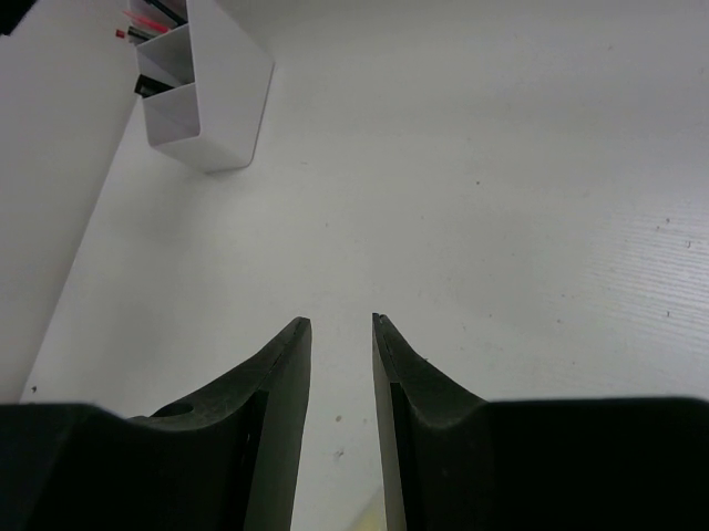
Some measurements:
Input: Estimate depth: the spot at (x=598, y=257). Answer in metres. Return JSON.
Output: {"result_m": 0.28}
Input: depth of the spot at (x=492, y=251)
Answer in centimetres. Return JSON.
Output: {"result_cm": 32}
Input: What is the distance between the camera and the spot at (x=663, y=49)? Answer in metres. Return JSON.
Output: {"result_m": 0.30}
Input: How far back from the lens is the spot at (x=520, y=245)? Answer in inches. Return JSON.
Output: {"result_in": 12}
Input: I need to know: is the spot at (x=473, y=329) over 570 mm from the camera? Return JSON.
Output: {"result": false}
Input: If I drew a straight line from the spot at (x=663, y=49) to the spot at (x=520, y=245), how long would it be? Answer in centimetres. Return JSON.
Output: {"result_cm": 16}
